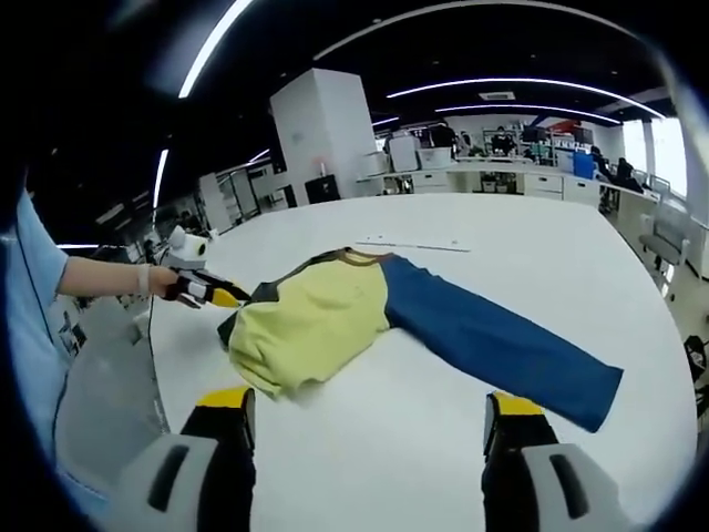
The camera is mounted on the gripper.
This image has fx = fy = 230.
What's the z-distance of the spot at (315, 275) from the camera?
Approximately 44.0 centimeters
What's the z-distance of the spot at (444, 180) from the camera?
Approximately 207.1 centimeters
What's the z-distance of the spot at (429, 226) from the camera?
Approximately 61.1 centimeters
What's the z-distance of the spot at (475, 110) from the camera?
Approximately 437.0 centimeters
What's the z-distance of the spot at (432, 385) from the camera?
Approximately 20.9 centimeters
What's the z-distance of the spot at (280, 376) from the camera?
Approximately 23.3 centimeters
